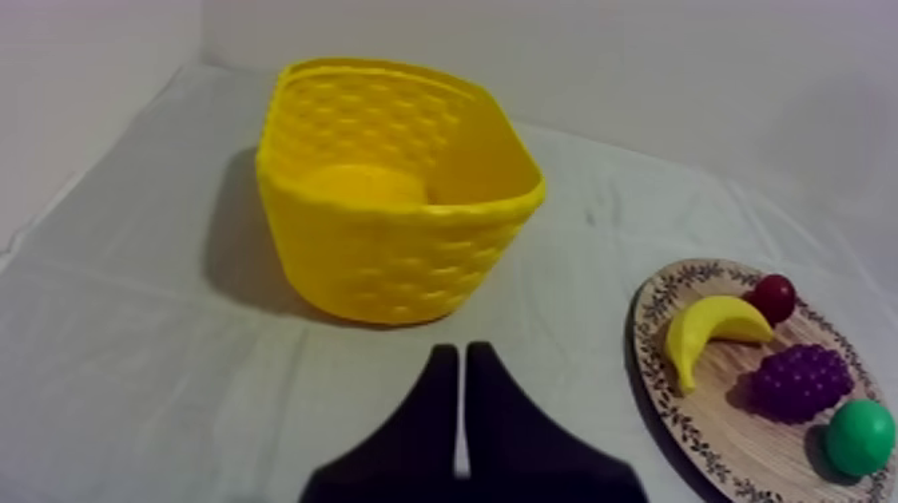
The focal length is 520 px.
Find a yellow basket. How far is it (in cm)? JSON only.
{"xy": [390, 252], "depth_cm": 30.6}
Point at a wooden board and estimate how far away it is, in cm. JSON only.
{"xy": [755, 455], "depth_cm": 33.1}
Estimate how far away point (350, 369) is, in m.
0.332
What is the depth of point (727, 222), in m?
0.612
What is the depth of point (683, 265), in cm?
49.6
